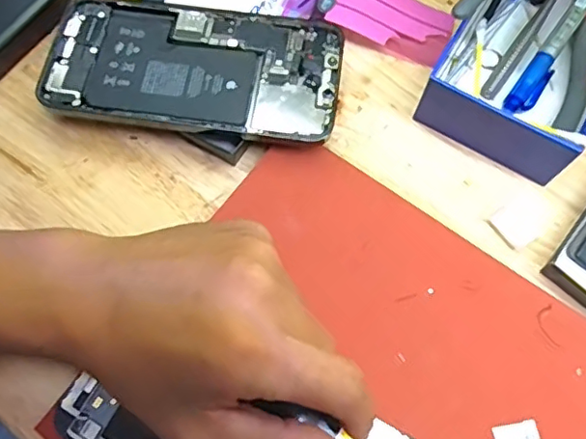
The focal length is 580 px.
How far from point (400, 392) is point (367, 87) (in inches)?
6.65

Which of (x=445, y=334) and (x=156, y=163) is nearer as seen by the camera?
(x=445, y=334)

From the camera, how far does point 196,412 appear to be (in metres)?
0.210

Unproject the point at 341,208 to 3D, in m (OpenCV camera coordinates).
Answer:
(0.025, -0.006, 0.304)

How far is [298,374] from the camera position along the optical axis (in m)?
0.196

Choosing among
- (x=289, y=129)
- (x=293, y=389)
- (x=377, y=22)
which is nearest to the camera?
(x=293, y=389)

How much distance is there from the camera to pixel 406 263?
29.5cm

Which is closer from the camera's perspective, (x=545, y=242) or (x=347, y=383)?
(x=347, y=383)

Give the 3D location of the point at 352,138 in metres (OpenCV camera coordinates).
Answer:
(0.034, -0.046, 0.326)

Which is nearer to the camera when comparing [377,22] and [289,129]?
[289,129]

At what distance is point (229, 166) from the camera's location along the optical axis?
0.322 meters

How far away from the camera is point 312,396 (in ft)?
0.656

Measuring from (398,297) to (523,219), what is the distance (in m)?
0.083

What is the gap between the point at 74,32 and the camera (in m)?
0.323

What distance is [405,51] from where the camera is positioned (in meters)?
0.345

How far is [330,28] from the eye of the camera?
0.324 m

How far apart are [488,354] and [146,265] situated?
167 millimetres

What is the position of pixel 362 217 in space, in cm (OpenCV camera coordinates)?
(3.6, -0.1, 30.3)

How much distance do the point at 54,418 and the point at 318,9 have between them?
10.03 inches

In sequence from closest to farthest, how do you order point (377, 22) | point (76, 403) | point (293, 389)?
point (293, 389) → point (76, 403) → point (377, 22)

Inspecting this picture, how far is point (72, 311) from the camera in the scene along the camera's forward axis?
0.729ft

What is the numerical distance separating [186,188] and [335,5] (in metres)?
0.139
